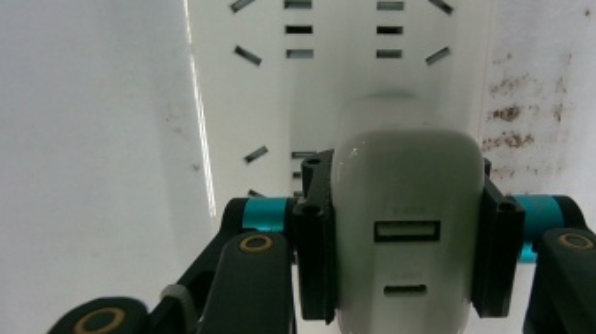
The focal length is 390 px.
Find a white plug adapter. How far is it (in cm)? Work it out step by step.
Pixel: (409, 161)
Opposite edges: (336, 222), (476, 222)
Size in the image = 476 - 336 = 140 px
Real size ~ 3.0 cm
Distance from the camera = focal length * real size / size in the image = 390 * 3.0 / 140 = 8.4 cm
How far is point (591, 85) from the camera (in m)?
0.149
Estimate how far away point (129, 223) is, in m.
0.151
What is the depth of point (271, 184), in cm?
12.1
